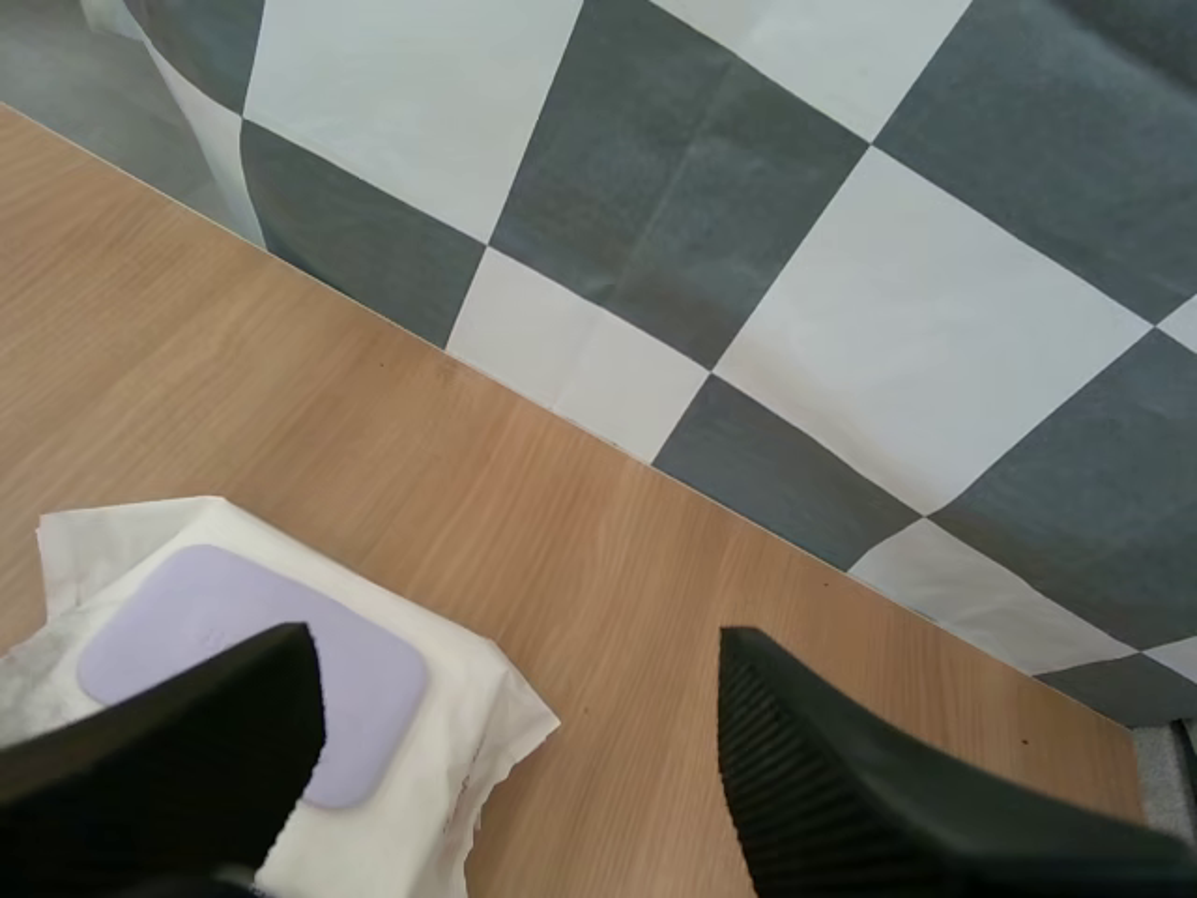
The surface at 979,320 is 19.3 centimeters above the table.
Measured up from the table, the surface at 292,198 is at 4.2 centimeters.
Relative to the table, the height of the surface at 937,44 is 27.5 centimeters.
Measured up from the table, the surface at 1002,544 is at 9.4 centimeters.
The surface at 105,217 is 0.0 centimeters above the table.
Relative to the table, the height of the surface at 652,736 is 0.0 centimeters.
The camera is 36.0 centimeters above the table.
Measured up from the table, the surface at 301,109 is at 9.6 centimeters.
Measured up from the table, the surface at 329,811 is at 7.0 centimeters.
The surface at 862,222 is 19.9 centimeters above the table.
